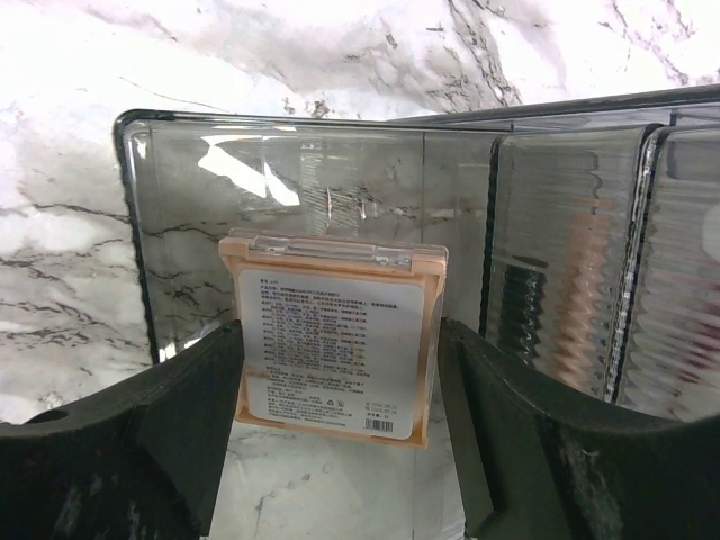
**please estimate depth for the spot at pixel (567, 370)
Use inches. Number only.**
5.2

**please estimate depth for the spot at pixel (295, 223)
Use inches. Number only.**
7.1

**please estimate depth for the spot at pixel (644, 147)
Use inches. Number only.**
4.0

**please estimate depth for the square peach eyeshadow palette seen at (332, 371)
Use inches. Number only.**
5.6

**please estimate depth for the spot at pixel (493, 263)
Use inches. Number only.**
6.1

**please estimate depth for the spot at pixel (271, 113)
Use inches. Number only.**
6.5

